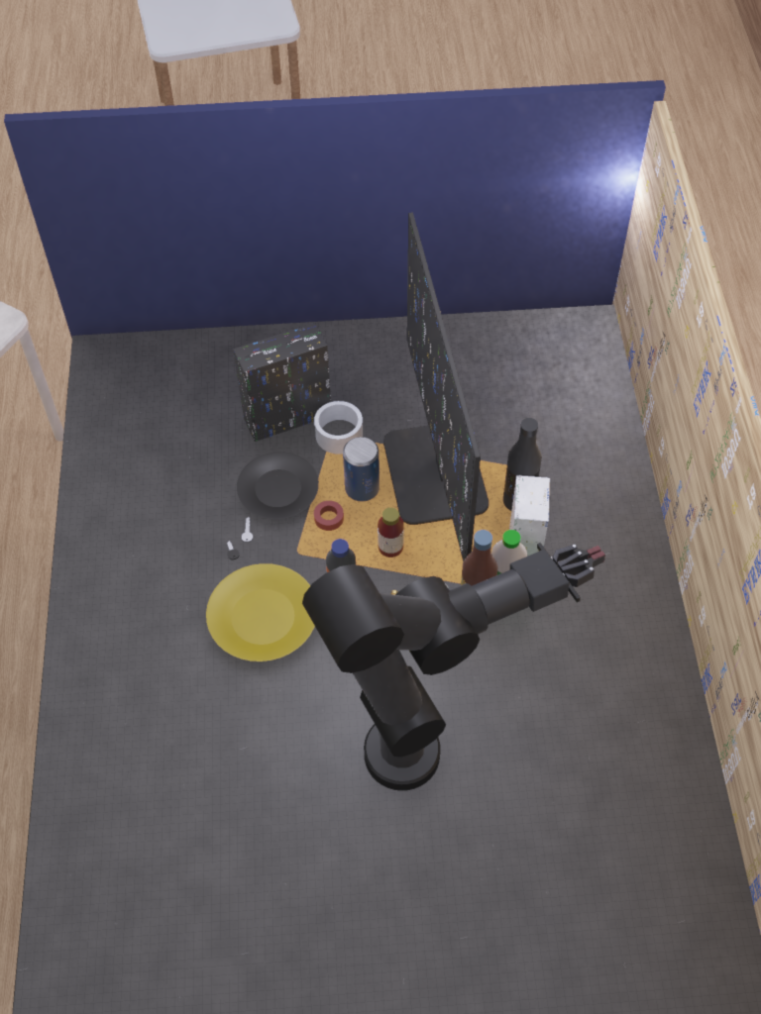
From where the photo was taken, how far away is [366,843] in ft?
6.659

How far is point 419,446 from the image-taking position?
8.062 ft

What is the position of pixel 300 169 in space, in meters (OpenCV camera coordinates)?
(-0.147, -0.622, 2.349)

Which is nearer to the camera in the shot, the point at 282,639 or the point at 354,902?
the point at 354,902

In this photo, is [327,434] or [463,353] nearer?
[327,434]

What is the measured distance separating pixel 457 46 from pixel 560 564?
3.004 metres

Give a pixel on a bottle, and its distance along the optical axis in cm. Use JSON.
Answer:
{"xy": [522, 459], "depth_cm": 225.4}

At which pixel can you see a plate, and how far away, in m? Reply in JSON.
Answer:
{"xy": [260, 612], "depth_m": 2.262}

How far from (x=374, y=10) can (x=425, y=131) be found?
2.432 m

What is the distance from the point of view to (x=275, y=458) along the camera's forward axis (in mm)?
2441

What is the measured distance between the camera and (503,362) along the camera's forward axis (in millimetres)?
2587

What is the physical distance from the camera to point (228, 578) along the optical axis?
2282mm

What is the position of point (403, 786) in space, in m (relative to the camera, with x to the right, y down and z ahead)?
(0.038, 0.452, 2.060)

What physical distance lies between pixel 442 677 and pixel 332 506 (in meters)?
0.396

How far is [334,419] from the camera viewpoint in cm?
250.4

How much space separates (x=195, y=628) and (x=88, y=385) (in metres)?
0.613

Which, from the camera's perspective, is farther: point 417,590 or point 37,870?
point 37,870

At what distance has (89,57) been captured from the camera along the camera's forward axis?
4342mm

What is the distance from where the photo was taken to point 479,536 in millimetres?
2079
